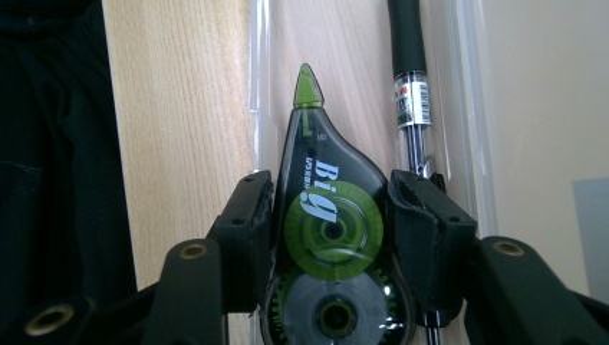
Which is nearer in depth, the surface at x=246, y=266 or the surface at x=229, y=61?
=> the surface at x=246, y=266
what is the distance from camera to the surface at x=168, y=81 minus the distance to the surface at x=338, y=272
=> 6.2 cm
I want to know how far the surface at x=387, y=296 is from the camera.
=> 7.9 cm
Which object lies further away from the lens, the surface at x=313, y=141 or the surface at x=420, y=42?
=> the surface at x=420, y=42
